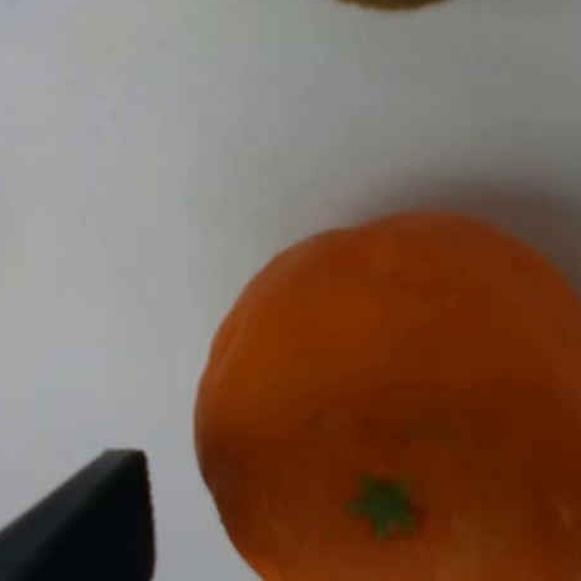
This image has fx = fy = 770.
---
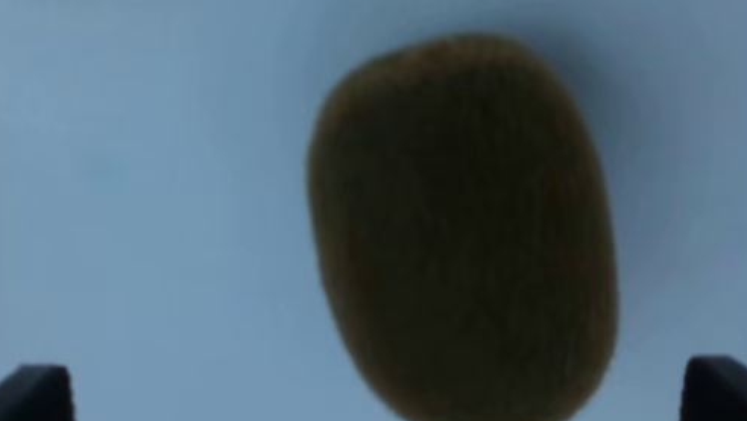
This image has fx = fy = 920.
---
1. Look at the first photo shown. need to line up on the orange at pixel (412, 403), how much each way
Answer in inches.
right 0.1 in / up 0.5 in
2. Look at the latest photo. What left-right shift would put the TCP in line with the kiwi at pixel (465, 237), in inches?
right 0.8 in
